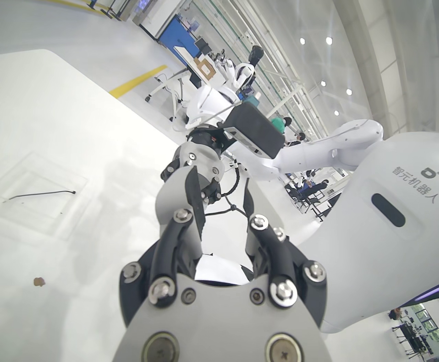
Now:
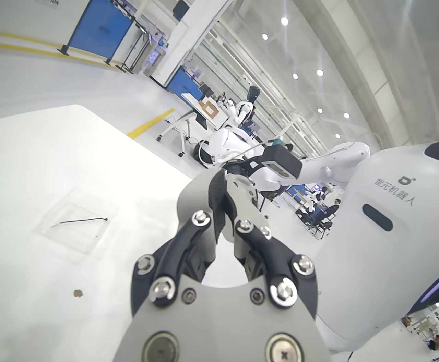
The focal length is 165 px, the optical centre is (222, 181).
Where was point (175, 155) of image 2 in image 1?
[165, 119]
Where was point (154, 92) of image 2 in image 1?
[144, 44]
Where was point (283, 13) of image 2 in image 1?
out of view
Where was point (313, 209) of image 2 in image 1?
[302, 185]
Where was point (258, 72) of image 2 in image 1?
[263, 31]
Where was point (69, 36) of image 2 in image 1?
out of view
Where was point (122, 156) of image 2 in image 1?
[98, 115]
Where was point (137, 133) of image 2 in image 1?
[122, 91]
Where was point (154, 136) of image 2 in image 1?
[142, 95]
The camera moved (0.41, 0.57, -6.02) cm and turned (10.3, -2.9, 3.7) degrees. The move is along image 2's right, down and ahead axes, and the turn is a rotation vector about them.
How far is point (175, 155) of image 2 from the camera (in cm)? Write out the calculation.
Same point in image 1: (165, 119)
Lens distortion: small
Corrected for the turn = (165, 119) rotated by (-10.3, 2.9, -3.7) degrees = (174, 155)
Shift in x = 174 - 175 = -1 px, too small to triangulate
Estimated depth ≈ 242.5 cm
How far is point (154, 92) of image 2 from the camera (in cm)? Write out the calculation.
Same point in image 1: (144, 44)
Lens distortion: too large to triangulate
Estimated depth ≈ 420.2 cm
